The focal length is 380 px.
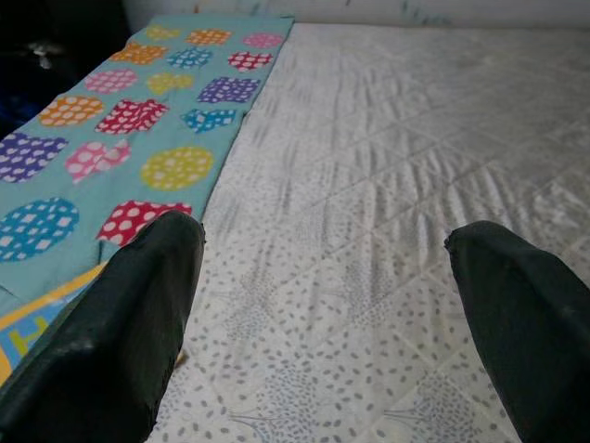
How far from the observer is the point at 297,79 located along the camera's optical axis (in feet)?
3.071

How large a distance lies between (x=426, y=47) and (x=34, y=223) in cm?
105.4

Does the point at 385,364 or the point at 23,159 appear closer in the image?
the point at 385,364

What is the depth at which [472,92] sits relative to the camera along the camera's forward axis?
0.875 m

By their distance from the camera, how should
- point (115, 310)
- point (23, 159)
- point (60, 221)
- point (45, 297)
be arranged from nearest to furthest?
point (115, 310)
point (45, 297)
point (60, 221)
point (23, 159)

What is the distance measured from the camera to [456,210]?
582mm

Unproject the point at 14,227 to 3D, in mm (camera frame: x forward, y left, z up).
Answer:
(575, 427, -8)

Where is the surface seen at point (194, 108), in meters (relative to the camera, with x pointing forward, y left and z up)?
(0.833, 0.222, 0.250)

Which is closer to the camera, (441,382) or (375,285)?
(441,382)

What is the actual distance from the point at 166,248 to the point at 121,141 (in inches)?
29.57

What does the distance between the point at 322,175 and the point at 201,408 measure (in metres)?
0.404

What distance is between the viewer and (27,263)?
1.702 feet

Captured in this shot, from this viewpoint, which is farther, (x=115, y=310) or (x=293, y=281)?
(x=293, y=281)

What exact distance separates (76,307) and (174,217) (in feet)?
0.111

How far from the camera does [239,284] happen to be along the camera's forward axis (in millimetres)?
494

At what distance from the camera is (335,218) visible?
1.881 feet

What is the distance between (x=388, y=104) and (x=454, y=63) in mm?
316

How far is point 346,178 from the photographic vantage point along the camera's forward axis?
0.644 m

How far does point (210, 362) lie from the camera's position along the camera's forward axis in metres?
0.420

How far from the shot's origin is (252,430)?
1.210 feet

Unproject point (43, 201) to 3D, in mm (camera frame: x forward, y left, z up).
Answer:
(617, 412, 33)

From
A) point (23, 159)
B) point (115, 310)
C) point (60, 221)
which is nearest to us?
point (115, 310)

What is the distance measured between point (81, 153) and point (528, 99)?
3.117ft
